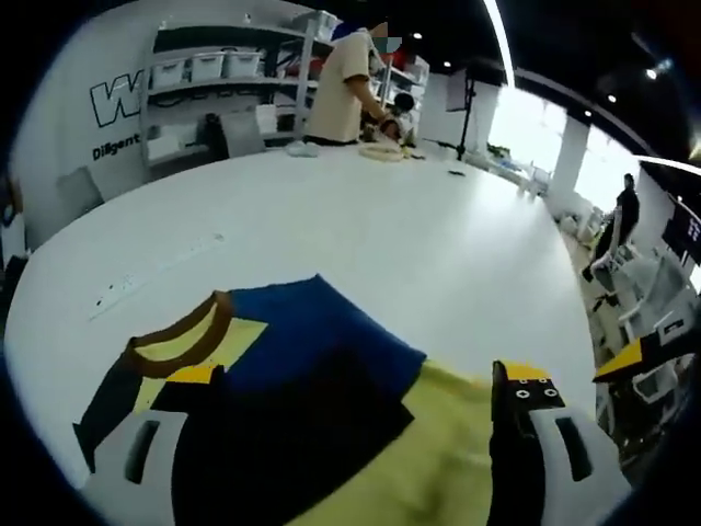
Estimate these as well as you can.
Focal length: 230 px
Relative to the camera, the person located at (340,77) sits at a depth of 924 mm.
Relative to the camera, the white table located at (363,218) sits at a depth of 421 mm.
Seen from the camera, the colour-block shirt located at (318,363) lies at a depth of 175 mm.
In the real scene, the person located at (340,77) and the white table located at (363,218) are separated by 1020 mm, point to point.
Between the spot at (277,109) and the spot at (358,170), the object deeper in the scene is the spot at (277,109).
